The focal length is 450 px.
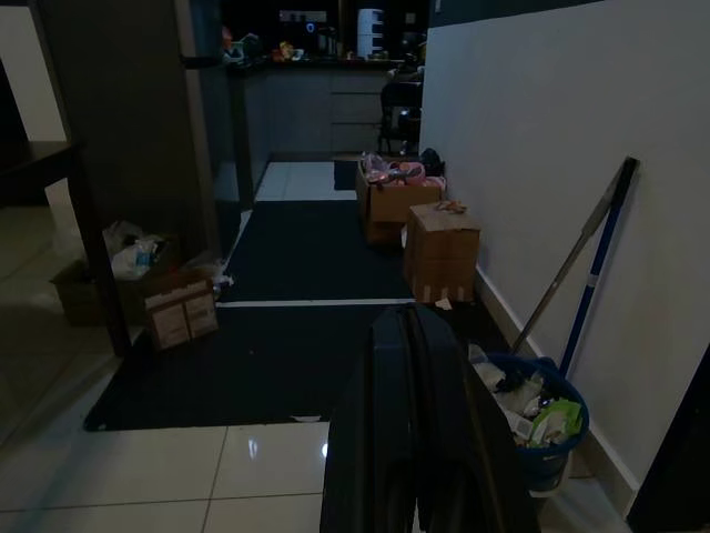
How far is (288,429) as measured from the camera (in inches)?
46.07

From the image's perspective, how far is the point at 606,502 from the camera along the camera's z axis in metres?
1.017

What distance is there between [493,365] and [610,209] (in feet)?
1.385

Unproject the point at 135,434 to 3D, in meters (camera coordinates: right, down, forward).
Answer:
(-0.558, 0.437, 1.158)

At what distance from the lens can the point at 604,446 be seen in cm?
103.9

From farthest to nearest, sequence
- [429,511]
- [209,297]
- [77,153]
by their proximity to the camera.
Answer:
[209,297] > [77,153] > [429,511]

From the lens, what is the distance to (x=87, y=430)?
1177 mm

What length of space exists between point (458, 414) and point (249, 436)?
1.192 metres

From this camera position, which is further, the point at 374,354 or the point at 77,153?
the point at 77,153

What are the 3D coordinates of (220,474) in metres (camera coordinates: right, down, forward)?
(-0.314, 0.491, 1.057)

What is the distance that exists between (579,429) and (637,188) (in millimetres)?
487

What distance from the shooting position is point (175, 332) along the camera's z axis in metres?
1.448

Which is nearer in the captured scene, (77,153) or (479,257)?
(77,153)

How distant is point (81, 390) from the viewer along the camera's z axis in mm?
1301

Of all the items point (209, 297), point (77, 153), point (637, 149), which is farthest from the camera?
point (209, 297)

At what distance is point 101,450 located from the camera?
1.117 m

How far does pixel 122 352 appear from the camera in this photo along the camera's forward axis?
55.59 inches

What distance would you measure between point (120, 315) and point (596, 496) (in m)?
1.344

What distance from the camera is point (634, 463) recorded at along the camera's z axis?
952 millimetres

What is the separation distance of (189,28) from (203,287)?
2.923 ft

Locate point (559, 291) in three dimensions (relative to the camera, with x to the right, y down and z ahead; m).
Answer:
(0.535, 0.077, 1.205)

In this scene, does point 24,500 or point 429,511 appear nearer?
point 429,511

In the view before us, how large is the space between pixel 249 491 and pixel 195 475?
135mm
